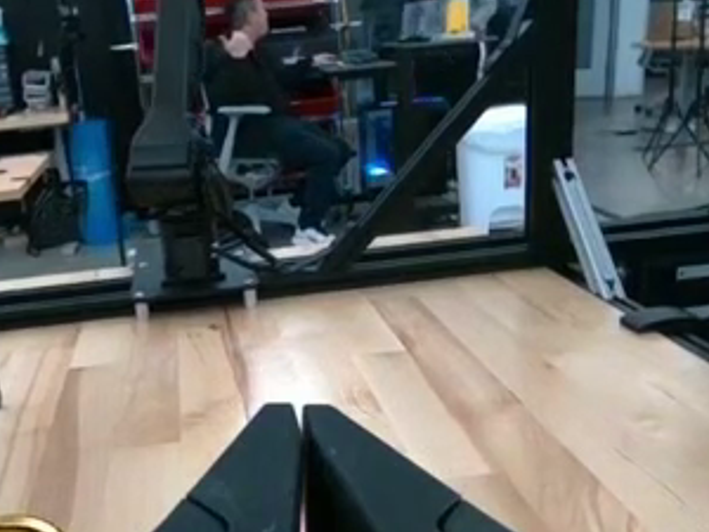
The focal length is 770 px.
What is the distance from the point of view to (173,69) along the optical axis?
2.364 feet

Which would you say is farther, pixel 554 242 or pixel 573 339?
pixel 554 242

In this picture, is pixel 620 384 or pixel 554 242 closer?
pixel 620 384

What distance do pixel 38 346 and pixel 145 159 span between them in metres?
0.198

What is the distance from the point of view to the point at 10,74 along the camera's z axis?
458.7 centimetres

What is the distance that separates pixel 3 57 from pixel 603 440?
16.051ft

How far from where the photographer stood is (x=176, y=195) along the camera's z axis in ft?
2.309

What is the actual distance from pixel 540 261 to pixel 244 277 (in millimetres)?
306

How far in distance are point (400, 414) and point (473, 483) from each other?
3.59 inches

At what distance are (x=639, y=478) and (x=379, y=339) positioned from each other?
0.256 m

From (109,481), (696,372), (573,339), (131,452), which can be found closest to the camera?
(109,481)

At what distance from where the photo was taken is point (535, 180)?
2.644 ft

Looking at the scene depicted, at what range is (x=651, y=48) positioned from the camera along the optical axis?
424.6 centimetres

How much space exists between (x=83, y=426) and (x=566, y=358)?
1.188 ft

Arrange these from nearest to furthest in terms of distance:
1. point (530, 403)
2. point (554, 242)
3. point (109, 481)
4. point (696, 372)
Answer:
point (109, 481) < point (530, 403) < point (696, 372) < point (554, 242)

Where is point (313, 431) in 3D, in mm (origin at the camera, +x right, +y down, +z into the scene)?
(-5, 20, 94)

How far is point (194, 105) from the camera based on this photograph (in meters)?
0.725

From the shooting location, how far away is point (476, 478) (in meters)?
0.447

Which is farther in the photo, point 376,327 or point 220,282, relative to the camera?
point 220,282

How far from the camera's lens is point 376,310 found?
72.0 centimetres

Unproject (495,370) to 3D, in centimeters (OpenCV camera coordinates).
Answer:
(10.2, 7.8, 59.1)

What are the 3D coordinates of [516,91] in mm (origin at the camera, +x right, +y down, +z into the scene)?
(149, -165, 773)

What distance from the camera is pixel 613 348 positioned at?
619mm
